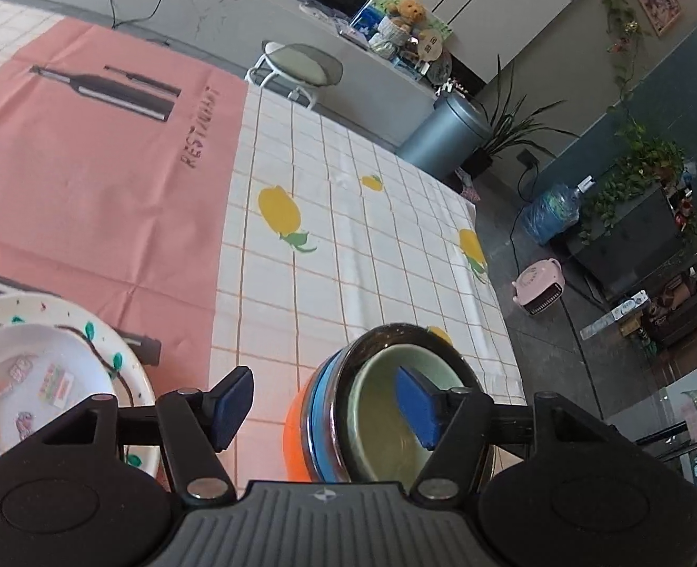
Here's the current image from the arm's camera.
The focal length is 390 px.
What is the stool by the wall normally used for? Sitting on.
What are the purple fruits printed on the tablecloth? The printed fruits are yellow, not purple.
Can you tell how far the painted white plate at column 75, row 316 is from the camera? Around 18 cm
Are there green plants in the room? Yes, there are.
